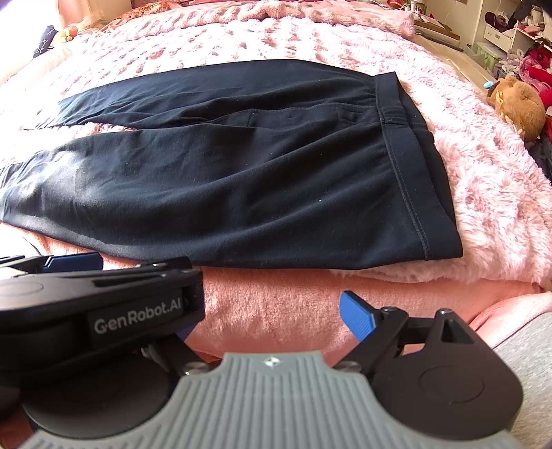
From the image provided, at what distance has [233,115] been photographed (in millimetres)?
305

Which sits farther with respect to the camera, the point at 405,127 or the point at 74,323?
the point at 405,127

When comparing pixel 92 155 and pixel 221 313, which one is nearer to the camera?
pixel 221 313

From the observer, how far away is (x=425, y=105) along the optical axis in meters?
0.30

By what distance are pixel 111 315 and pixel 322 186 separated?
20.2 centimetres

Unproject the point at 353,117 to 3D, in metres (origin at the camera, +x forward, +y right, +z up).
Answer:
(0.286, 0.097, 0.141)

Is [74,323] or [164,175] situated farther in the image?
[164,175]

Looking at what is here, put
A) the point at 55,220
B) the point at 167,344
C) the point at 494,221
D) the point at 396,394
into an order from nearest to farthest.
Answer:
the point at 396,394
the point at 167,344
the point at 494,221
the point at 55,220

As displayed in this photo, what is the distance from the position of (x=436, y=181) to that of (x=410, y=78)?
0.28 m

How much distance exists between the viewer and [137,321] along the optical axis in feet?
0.23

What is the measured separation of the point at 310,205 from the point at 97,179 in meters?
0.26

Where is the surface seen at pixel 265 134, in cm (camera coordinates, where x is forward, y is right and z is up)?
(27.2, -1.0, 10.8)

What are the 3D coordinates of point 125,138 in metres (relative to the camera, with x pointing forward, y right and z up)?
(0.288, -0.198, 0.125)

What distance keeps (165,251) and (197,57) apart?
1.590ft

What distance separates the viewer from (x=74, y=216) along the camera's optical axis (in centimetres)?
24.8

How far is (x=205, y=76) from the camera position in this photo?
1.285ft

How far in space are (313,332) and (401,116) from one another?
0.889 feet

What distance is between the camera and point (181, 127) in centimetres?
27.6

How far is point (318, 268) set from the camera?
0.20m

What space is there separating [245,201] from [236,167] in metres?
0.05

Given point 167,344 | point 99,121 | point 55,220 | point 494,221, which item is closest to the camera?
point 167,344

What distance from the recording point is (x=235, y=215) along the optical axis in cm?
22.4

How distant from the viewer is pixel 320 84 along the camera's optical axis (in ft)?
1.08
